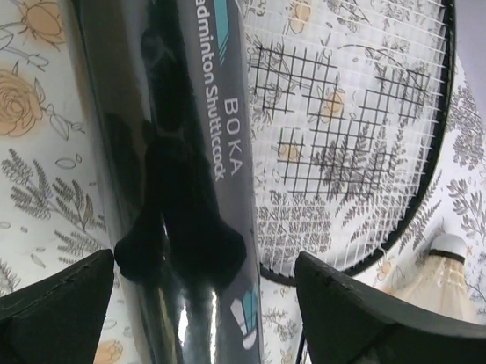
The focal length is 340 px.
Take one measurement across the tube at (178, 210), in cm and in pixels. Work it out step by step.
Real size ≈ 6.1 cm
Edges: (105, 216), (253, 205)
Size in the image = √((253 - 105)² + (216 - 205)²) = 148 px
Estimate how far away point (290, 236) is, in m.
0.23
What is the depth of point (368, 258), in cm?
26.7
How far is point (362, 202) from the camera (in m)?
0.26
